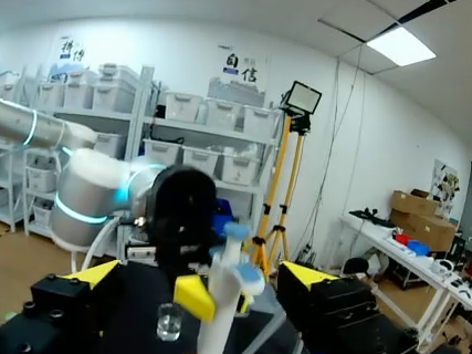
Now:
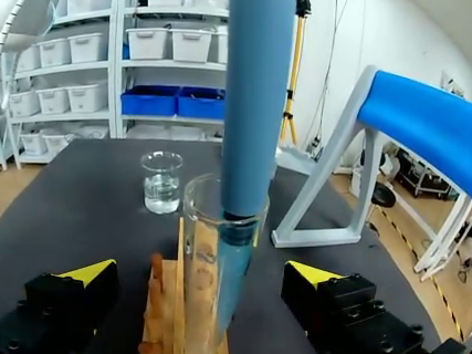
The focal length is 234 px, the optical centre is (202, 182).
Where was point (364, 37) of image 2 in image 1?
[359, 143]
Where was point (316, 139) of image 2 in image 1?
[308, 246]
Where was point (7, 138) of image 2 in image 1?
[19, 202]
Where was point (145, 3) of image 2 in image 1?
[162, 113]
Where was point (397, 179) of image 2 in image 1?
[386, 276]
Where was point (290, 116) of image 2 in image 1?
[283, 229]
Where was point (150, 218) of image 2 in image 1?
[161, 343]
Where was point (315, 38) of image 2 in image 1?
[312, 150]
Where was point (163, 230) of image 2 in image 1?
[168, 352]
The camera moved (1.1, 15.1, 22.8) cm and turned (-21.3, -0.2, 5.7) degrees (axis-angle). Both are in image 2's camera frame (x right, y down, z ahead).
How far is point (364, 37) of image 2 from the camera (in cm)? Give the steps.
Same point in image 1: (359, 143)
Lens distortion: too large to triangulate
Depth by eye ≈ 178.9 cm
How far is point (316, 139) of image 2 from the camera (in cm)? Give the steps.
Same point in image 1: (308, 246)
Lens distortion: too large to triangulate
Depth by eye ≈ 233.4 cm
